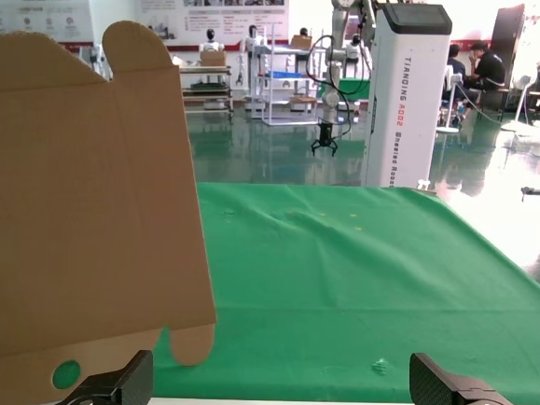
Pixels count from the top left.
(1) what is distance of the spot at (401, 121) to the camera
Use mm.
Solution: approximately 1607 mm
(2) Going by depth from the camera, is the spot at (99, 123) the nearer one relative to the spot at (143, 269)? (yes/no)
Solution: yes
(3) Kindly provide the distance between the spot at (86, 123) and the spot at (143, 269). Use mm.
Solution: approximately 129 mm
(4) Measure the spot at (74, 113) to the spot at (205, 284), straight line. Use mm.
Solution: approximately 179 mm
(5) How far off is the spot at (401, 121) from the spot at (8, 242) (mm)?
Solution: approximately 1583 mm
